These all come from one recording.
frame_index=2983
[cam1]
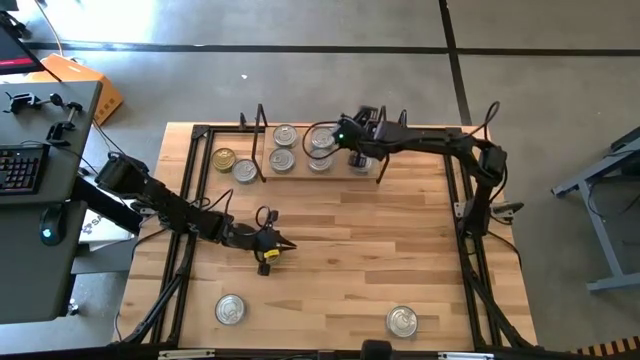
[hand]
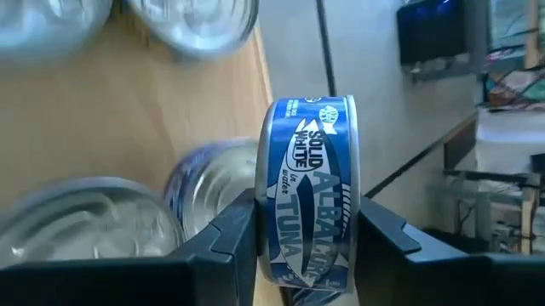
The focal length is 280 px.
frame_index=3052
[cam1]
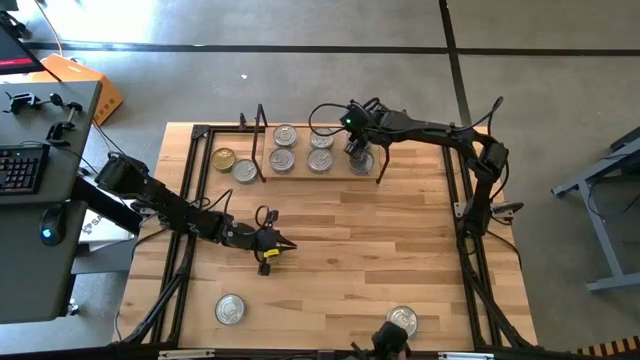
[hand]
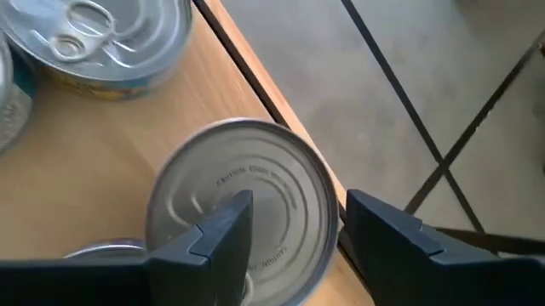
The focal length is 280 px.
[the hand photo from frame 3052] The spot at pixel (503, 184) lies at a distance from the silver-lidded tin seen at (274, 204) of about 2536 mm.
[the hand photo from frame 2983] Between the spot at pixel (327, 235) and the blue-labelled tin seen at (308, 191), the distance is 15 mm.
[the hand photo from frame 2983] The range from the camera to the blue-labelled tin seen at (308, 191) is 84 mm.
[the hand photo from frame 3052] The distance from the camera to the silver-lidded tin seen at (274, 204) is 122 mm.
